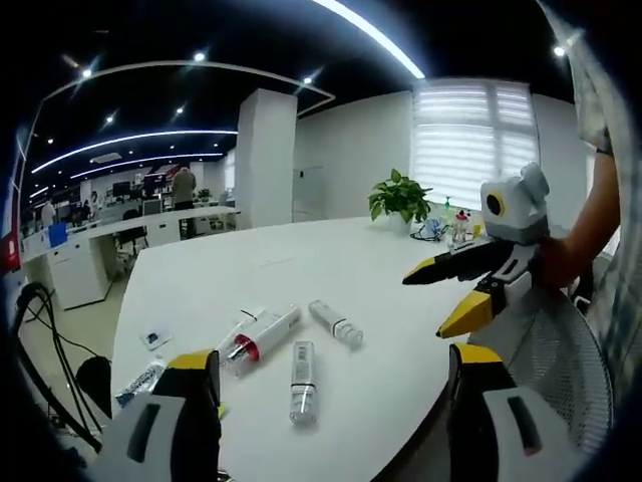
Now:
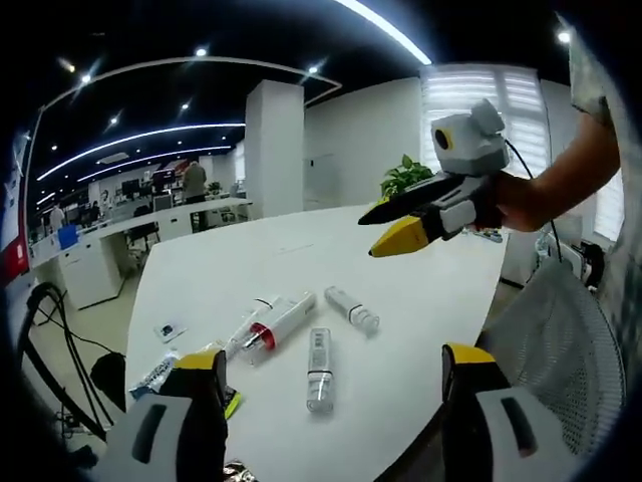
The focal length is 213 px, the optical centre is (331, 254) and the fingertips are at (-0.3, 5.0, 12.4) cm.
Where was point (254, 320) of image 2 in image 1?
[238, 332]
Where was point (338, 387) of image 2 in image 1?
[322, 399]
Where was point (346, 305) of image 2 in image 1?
[330, 320]
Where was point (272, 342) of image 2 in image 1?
[256, 355]
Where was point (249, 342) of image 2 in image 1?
[233, 354]
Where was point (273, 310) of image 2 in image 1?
[257, 323]
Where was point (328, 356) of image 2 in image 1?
[311, 370]
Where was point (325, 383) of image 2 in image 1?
[308, 395]
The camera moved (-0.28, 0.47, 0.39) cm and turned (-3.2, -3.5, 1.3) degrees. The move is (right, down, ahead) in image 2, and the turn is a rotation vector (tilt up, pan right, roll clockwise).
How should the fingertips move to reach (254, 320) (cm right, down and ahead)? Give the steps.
In image 1: (238, 332)
Lens distortion: too large to triangulate
Depth ≈ 30.8 cm
Right of the camera ≈ -12.1 cm
Down from the camera ≈ 10.4 cm
From the fingertips = (right, down, depth) - fingertips = (-12.1, 10.4, 30.8) - (-0.3, 5.0, 12.4) = (-11.8, 5.4, 18.4) cm
Between the fingers? no
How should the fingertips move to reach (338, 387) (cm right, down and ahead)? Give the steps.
In image 1: (322, 399)
Lens distortion: too large to triangulate
Depth ≈ 21.6 cm
Right of the camera ≈ 0.9 cm
Down from the camera ≈ 15.6 cm
From the fingertips = (right, down, depth) - fingertips = (0.9, 15.6, 21.6) - (-0.3, 5.0, 12.4) = (1.2, 10.6, 9.2) cm
Between the fingers? no
